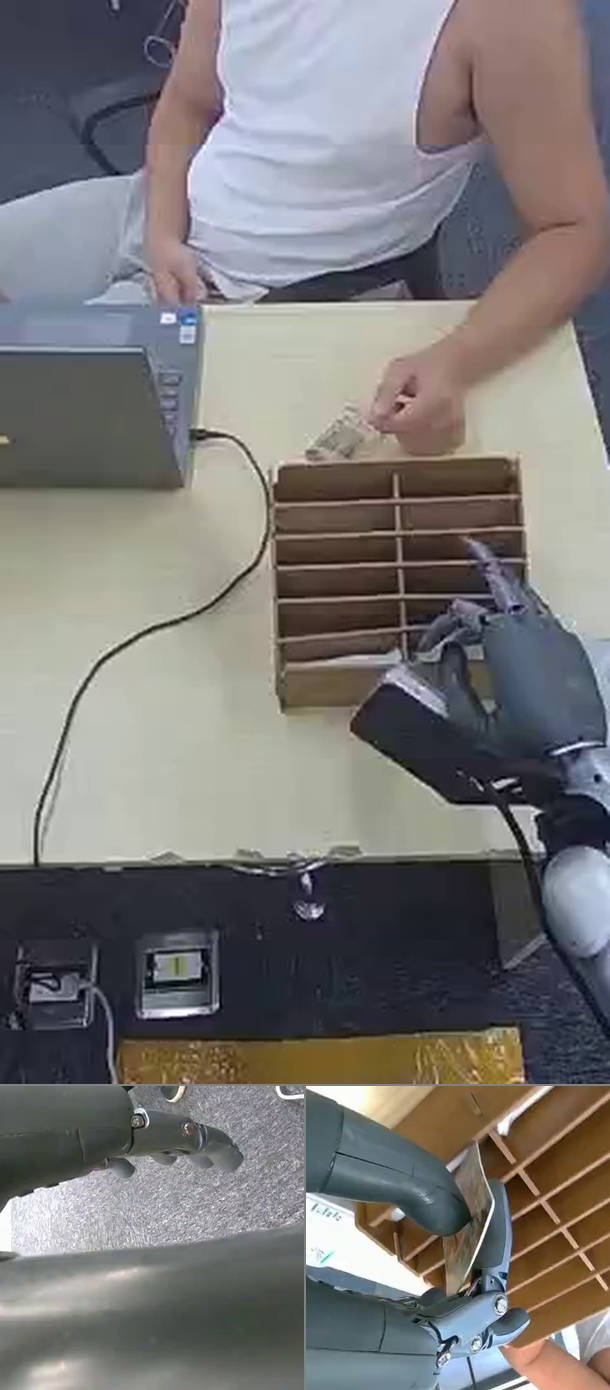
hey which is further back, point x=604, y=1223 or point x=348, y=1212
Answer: point x=348, y=1212
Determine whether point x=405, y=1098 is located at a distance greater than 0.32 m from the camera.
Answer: no
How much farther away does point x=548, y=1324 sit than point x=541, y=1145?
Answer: 0.085 m
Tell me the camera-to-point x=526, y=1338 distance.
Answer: 0.247 m
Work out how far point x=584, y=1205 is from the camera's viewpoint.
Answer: 0.180 m
